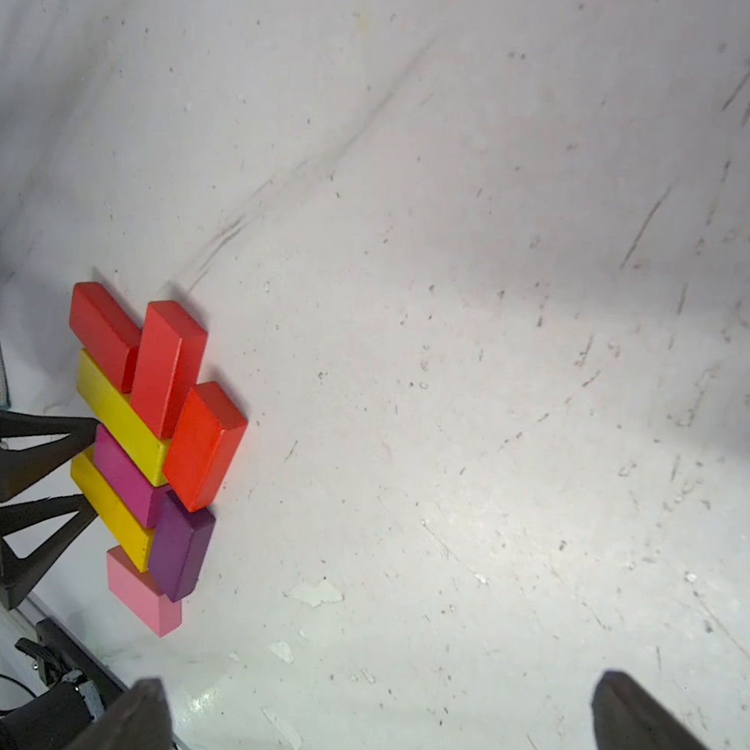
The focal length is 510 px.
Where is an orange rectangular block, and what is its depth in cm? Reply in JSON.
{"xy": [210, 420], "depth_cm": 23.6}
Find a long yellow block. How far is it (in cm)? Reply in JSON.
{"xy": [109, 405], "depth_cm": 29.2}
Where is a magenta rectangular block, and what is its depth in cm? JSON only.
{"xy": [139, 493], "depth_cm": 29.0}
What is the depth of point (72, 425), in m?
0.306
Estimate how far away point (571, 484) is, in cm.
15.6
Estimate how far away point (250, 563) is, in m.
0.264
